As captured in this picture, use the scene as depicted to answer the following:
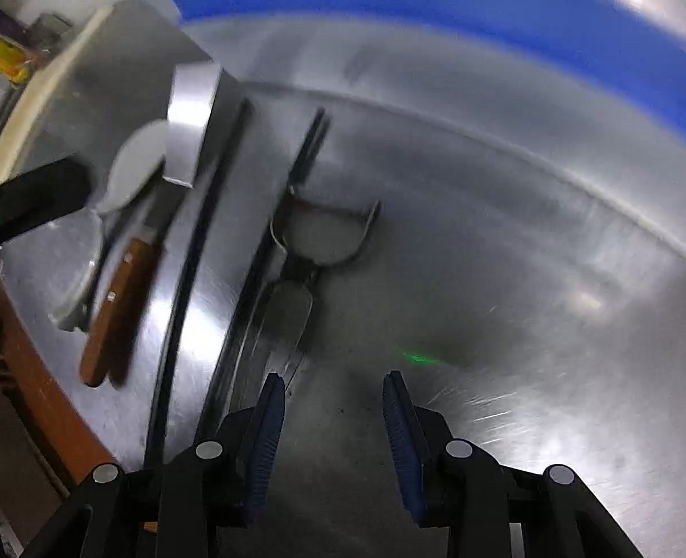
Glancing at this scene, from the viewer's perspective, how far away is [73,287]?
10.31 inches

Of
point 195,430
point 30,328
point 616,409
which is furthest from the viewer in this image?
point 30,328

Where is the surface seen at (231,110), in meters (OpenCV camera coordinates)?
(-0.096, -0.147, 0.268)

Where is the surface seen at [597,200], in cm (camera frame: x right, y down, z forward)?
(16.4, -5.0, 17.8)

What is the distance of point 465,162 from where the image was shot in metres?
0.206

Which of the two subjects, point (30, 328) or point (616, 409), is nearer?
point (616, 409)

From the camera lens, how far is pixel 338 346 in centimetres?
19.6

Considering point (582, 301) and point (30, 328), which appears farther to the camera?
point (30, 328)

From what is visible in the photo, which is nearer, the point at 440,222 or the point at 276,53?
the point at 440,222

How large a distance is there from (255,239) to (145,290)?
0.327 ft

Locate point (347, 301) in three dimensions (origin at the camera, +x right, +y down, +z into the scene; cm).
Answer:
(0.3, 1.3, 20.2)

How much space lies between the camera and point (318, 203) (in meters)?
0.223

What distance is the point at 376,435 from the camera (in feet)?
0.585

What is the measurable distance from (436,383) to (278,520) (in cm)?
12.8

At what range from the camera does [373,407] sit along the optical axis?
7.19 inches

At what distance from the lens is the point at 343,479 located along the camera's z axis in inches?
6.90

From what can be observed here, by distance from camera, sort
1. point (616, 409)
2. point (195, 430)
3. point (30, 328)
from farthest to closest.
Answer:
point (30, 328) → point (195, 430) → point (616, 409)

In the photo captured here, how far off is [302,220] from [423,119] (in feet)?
0.360

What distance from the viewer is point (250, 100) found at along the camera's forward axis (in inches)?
10.47

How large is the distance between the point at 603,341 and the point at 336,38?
31.4 cm

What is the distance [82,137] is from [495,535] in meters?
0.529

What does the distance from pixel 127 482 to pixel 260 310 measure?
0.156 m

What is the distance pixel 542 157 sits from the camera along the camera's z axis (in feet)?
0.637
